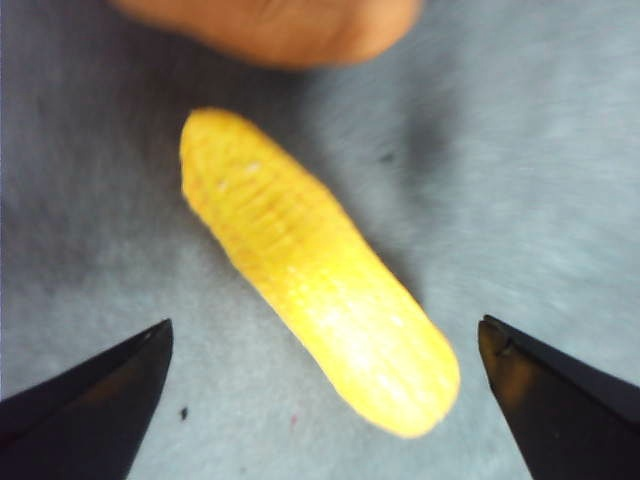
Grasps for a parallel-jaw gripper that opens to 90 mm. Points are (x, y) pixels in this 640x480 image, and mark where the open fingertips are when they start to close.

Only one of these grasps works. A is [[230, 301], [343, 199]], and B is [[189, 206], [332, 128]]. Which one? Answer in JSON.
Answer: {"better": "A", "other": "off_balance"}

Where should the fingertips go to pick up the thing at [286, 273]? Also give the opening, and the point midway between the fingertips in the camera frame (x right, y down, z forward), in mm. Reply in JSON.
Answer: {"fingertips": [[243, 329], [366, 218]], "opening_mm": 61, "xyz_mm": [-7, 11, 166]}

